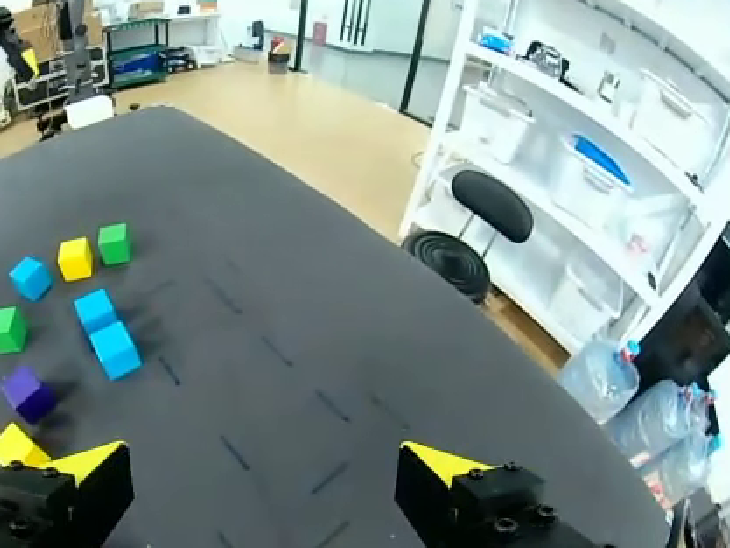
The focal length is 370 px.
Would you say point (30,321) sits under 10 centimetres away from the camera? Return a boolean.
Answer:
False
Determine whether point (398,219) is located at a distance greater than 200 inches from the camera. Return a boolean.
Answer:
False
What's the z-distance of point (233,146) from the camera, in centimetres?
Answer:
Maybe 56.0 centimetres.
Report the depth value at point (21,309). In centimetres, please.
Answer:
Its depth is about 24.4 centimetres.
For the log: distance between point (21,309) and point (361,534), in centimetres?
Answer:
37.1 centimetres
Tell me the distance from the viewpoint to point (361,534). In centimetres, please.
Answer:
I'd say 20.9 centimetres.
